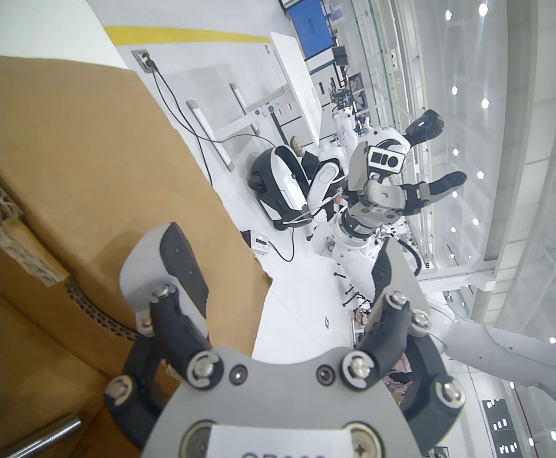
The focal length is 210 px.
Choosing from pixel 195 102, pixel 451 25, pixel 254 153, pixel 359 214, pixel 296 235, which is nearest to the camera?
pixel 359 214

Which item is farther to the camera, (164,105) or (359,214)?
(164,105)

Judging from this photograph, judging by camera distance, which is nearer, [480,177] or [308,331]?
[308,331]

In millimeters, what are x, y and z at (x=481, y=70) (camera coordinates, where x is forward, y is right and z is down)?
(5859, 6347, -5107)

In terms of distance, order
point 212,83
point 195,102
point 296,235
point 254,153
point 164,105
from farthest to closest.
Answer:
point 296,235 → point 254,153 → point 212,83 → point 195,102 → point 164,105

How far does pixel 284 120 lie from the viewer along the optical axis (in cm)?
264.9

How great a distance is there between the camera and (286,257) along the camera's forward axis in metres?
2.070

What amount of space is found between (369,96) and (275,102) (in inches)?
335.94

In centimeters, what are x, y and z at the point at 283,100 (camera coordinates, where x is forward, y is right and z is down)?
(119.9, 0.2, -75.7)

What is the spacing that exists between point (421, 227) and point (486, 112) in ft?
13.955

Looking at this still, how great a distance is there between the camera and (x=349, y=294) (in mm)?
4075

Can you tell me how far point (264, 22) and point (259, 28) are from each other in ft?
1.913

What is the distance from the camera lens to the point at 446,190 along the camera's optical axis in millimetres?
243

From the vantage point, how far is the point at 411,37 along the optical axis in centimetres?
645.5

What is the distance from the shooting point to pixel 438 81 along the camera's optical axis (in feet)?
23.349

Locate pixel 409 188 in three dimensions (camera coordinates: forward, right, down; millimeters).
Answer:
(279, 172, -57)

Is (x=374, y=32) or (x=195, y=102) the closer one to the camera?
(x=195, y=102)

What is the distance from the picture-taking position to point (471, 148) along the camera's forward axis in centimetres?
674.5

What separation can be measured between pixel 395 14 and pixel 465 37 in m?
2.559

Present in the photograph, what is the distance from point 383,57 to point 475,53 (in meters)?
2.961

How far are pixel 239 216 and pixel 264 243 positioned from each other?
290 mm

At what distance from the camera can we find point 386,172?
348mm

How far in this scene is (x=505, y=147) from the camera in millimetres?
5456
